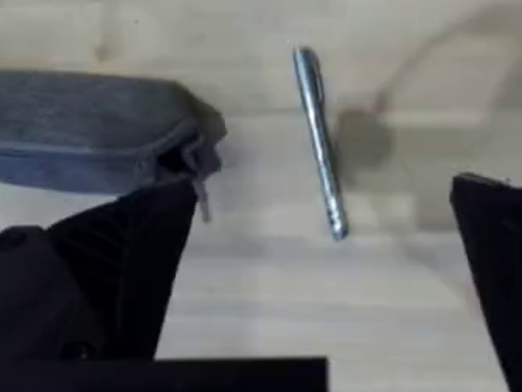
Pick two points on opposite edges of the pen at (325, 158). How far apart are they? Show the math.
Real size ~ 13.9 cm
Opposite edges: (303, 48), (341, 238)
Size in the image = sqrt((341 - 303)**2 + (238 - 48)**2) = 194 px
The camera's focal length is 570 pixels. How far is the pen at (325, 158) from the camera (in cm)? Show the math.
Distance from the camera = focal length * real size / size in the image = 570 * 13.9 / 194 = 40.8 cm
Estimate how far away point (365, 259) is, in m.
0.419
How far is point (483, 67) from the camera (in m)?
0.385
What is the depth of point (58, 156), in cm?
35.8
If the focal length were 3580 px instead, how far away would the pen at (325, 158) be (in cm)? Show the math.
Distance from the camera = focal length * real size / size in the image = 3580 * 13.9 / 194 = 256.5 cm
